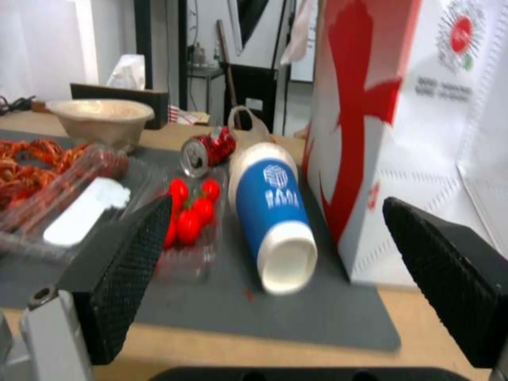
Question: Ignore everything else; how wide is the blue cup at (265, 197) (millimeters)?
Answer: ~71 millimeters.

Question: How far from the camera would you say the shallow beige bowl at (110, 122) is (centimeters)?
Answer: ~45.7 centimeters.

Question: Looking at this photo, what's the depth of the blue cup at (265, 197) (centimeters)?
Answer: ~26.2 centimeters.

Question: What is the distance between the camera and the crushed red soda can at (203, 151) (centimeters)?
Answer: ~45.6 centimeters.

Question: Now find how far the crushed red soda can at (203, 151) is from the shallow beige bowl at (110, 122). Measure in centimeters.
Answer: ~17.3 centimeters.

